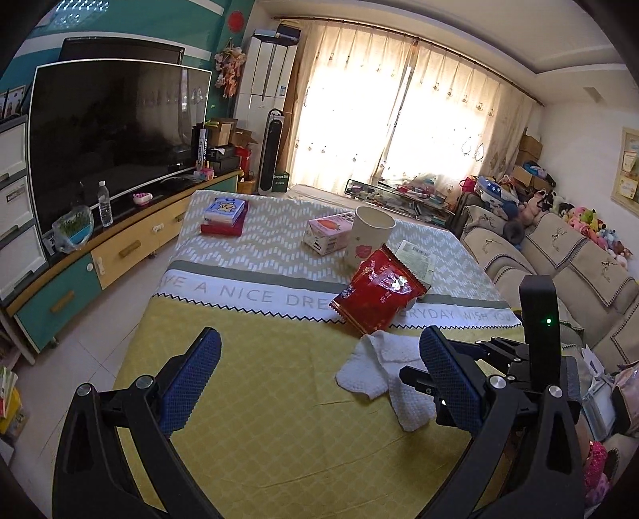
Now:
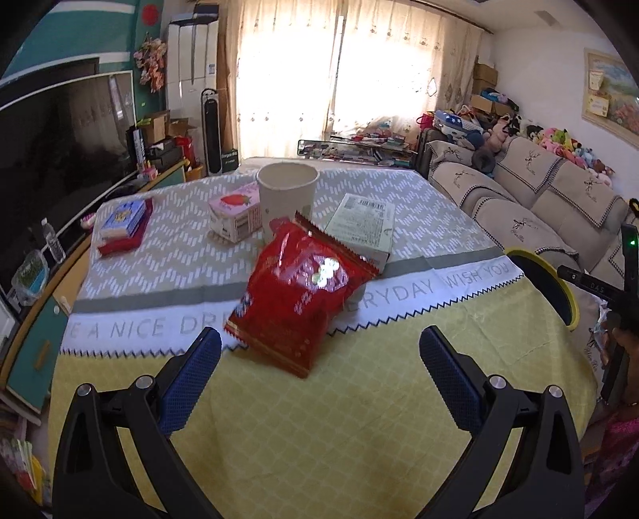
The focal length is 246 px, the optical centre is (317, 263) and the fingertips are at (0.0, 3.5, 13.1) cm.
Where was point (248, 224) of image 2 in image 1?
[335, 244]
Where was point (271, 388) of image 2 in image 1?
[352, 348]
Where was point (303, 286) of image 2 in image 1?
[387, 287]
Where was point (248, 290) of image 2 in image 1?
[352, 284]
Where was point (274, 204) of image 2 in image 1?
[363, 235]
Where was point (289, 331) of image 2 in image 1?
[374, 313]
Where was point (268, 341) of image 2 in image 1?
[358, 318]
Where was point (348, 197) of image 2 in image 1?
[405, 243]
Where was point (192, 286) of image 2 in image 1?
[293, 276]
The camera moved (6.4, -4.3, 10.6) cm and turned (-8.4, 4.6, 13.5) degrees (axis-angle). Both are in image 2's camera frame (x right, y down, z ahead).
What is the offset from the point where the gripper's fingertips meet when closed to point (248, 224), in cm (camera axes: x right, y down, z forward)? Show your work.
Same point in image 1: (335, 244)
Lens distortion: small
Without the rotation = (335, 244) rotated by (8.4, -4.6, -13.5) degrees = (306, 206)
Shift in x = 306 - 248 = 58 px
Pixels from centre = 306 - 317 = -11 px
Depth = (focal length * move right - pixels from centre * move ahead) / shift = (246 * 6.4 - (-11) * 10.6) / 58 = (1574.4 - (-116.6)) / 58 = 1691 / 58 = 29.2 cm
Right of the camera: about -8.4 cm
Down from the camera: about -4.8 cm
From the fingertips = (right, down, depth) - fingertips = (-8.4, -4.8, 29.2) - (0.0, 3.5, 13.1) = (-8.4, -8.3, 16.1) cm
Would the fingertips close on that exact spot? no
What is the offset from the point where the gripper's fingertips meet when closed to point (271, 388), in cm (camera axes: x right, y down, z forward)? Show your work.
Same point in image 1: (352, 348)
Lens distortion: too large to triangulate
Depth by eye: about 15.5 cm
Right of the camera: about -3.2 cm
Down from the camera: about 8.8 cm
From the fingertips = (right, down, depth) - fingertips = (-3.2, 8.8, 15.5) - (0.0, 3.5, 13.1) = (-3.2, 5.3, 2.4) cm
Would the fingertips close on that exact spot? no
